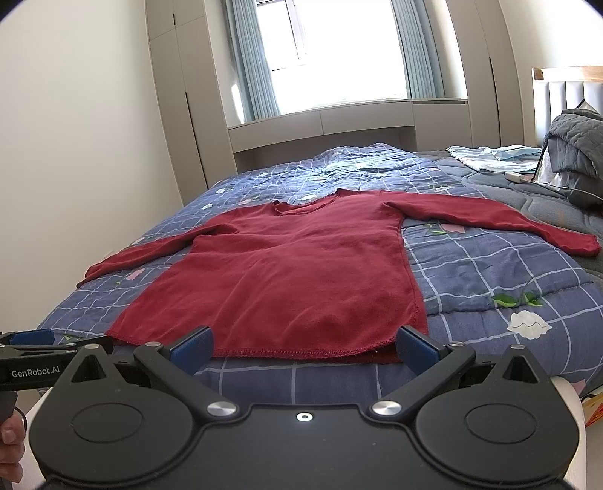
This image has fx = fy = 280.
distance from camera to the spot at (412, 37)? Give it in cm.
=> roughly 177.1 centimeters
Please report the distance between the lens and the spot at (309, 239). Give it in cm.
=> roughly 45.3 centimeters
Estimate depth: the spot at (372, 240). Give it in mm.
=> roughly 400 millimeters
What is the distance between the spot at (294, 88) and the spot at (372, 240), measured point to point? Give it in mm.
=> roughly 2388 millimeters
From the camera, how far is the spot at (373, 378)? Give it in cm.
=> roughly 20.5 centimeters
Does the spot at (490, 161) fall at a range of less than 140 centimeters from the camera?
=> yes
